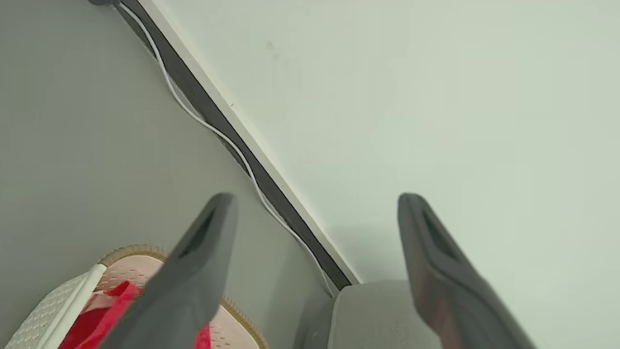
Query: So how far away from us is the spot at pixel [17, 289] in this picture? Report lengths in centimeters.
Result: Estimated at 37.7 centimeters.
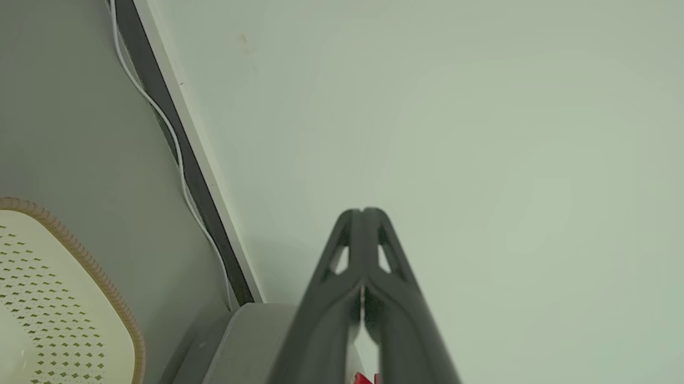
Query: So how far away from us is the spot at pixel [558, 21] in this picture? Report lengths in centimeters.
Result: Estimated at 48.0 centimeters.
